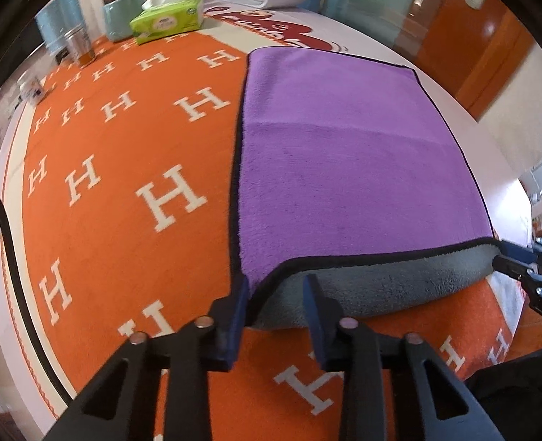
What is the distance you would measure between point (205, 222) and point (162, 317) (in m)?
0.073

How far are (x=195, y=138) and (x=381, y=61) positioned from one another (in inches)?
12.88

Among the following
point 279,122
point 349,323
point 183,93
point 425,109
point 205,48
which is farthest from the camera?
point 205,48

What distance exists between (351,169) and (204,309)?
0.502 feet

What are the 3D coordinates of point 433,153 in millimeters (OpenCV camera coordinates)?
(184, -77, 194)

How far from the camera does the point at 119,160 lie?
0.169m

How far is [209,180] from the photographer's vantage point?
0.165 m

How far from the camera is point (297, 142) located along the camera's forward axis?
0.177m

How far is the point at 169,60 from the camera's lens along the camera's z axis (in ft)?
0.783

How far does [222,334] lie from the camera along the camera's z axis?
0.235ft

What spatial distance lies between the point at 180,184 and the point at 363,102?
0.210 metres

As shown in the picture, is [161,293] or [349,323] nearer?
[349,323]

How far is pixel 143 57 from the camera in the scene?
248mm

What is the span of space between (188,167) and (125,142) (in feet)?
0.283

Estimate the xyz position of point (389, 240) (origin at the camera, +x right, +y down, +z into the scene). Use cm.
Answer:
(9.0, 1.5, 15.1)

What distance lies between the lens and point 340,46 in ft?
0.934

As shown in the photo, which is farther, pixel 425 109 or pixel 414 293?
pixel 425 109

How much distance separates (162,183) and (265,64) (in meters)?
0.185

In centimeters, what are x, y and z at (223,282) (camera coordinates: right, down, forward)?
(-3.1, 4.0, 13.8)

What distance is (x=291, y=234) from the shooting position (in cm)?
14.7

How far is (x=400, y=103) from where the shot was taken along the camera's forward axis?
0.728 ft

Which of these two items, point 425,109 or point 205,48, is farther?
point 205,48

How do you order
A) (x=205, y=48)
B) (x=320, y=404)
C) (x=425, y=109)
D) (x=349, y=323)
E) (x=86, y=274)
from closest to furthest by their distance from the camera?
1. (x=349, y=323)
2. (x=320, y=404)
3. (x=86, y=274)
4. (x=425, y=109)
5. (x=205, y=48)
